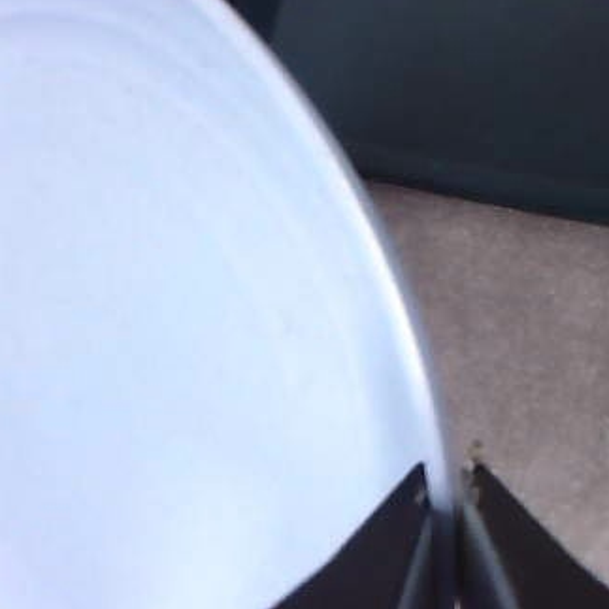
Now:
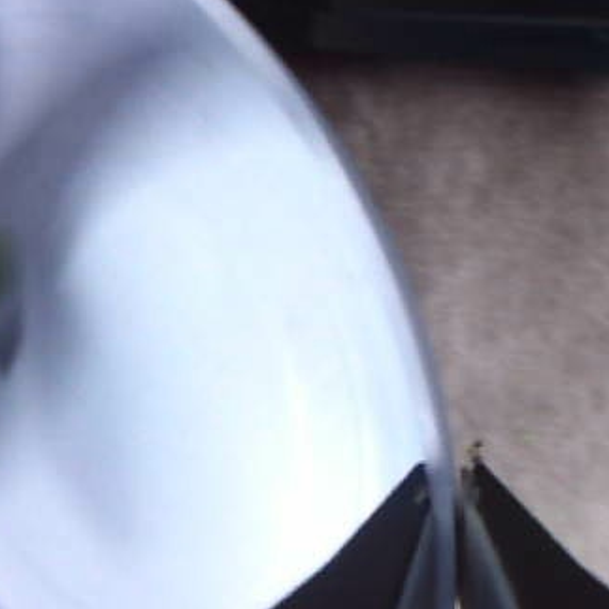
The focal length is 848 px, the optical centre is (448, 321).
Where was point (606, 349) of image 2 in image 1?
hidden
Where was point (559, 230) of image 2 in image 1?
hidden
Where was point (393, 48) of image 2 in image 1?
hidden
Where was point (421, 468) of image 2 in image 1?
on the gripper
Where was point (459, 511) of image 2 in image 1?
on the gripper
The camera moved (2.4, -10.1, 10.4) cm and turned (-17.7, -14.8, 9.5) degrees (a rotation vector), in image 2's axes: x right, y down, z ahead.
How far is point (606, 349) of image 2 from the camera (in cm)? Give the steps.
Same point in image 1: hidden, so can't triangulate
Estimated depth ≈ 20.7 cm
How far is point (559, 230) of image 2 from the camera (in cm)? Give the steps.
Same point in image 1: hidden, so can't triangulate
Estimated depth ≈ 20.8 cm
